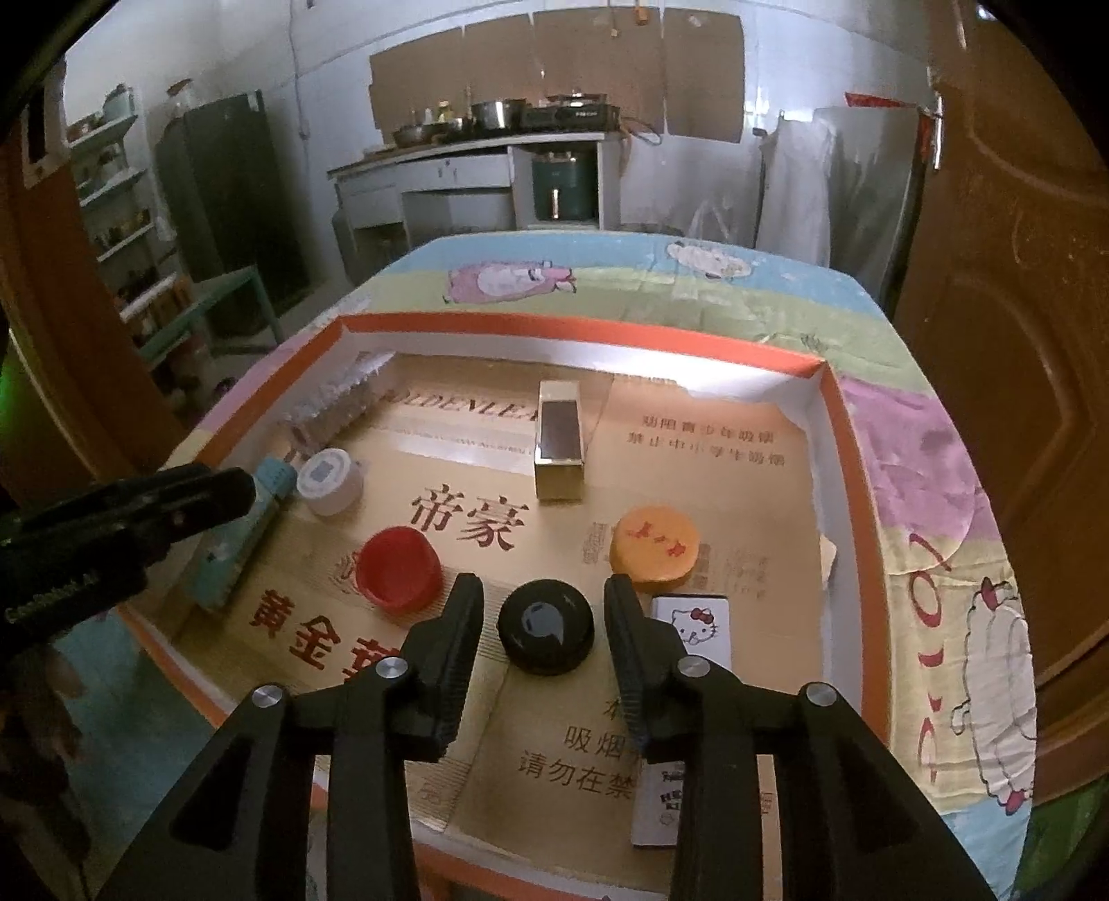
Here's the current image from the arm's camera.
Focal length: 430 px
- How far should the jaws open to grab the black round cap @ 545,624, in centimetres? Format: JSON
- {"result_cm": 2.9}
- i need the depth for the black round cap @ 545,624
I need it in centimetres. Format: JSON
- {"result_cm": 12.1}
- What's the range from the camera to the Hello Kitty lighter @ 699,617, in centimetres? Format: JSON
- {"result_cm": 11.8}
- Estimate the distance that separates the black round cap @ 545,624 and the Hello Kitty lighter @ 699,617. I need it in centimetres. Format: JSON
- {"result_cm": 4.6}
